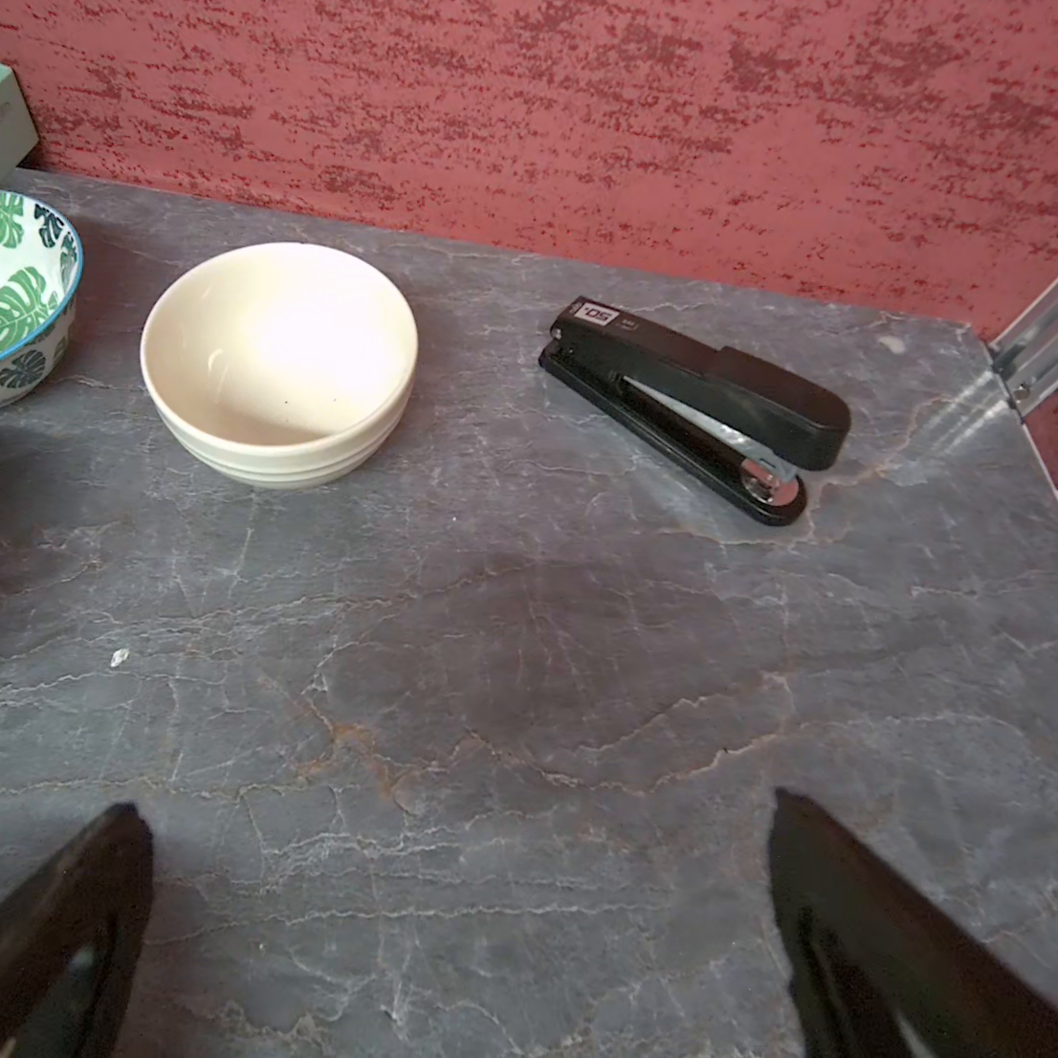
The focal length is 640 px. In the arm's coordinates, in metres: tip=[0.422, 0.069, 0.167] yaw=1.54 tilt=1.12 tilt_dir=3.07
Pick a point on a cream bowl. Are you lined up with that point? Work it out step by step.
Cream bowl: at (278, 338)
Going straight down, the gripper lands at: (411, 933)
Error right in the picture ≈ -0.076 m
Error up in the picture ≈ 0.225 m
Picture right, in the arm's axes = (cos(yaw), sin(yaw)) = (cos(1.54), sin(1.54)) = (0.031, 1.000)
Picture up, in the arm's axes = (-sin(yaw), cos(yaw)) = (-1.000, 0.031)
Move = error right × picture right + error up × picture up = -0.076 × (0.031, 1.000) + 0.225 × (-1.000, 0.031) = (-0.227, -0.069) m
New position = tip + move = (0.422, 0.069) + (-0.227, -0.069) = (0.195, 0.000) m
Length of the move = √((-0.227)² + (-0.069)²) = 0.237 m
Lined up (within 0.02 m)? 0.237 ≥ 0.02, so no
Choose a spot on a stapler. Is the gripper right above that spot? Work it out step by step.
Stapler: at (738, 418)
Going straight down, the gripper lands at: (411, 933)
Error right in the picture ≈ 0.142 m
Error up in the picture ≈ 0.184 m
Picture right, in the arm's axes = (cos(yaw), sin(yaw)) = (cos(1.54), sin(1.54)) = (0.031, 1.000)
Picture up, in the arm's axes = (-sin(yaw), cos(yaw)) = (-1.000, 0.031)
Move = error right × picture right + error up × picture up = 0.142 × (0.031, 1.000) + 0.184 × (-1.000, 0.031) = (-0.180, 0.148) m
New position = tip + move = (0.422, 0.069) + (-0.180, 0.148) = (0.242, 0.217) m
Length of the move = √((-0.180)² + 0.148²) = 0.233 m
Lined up (within 0.02 m)? 0.233 ≥ 0.02, so no
